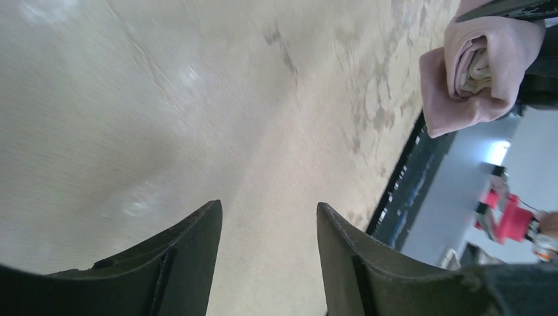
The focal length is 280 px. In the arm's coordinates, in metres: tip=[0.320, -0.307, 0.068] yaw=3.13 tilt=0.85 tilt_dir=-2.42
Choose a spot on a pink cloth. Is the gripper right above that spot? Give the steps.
Pink cloth: pixel (456, 108)
Going straight down, the gripper lands at: (215, 174)
Offset right in the picture ~ 0.098 m
Offset up in the picture ~ 0.048 m
Picture right, in the arm's axes = (cos(yaw), sin(yaw)) = (cos(3.13), sin(3.13)) = (-1.000, 0.012)
Picture up, in the arm's axes = (-sin(yaw), cos(yaw)) = (-0.012, -1.000)
Move = offset right * picture right + offset up * picture up = 0.098 * (-1.000, 0.012) + 0.048 * (-0.012, -1.000) = (-0.099, -0.047) m
Target = tip + move = (0.320, -0.307) + (-0.099, -0.047) = (0.221, -0.354) m
Distance to move = sqrt((-0.099)**2 + (-0.047)**2) = 0.110 m
Lined up (within 0.02 m)? 0.110 >= 0.02, so no
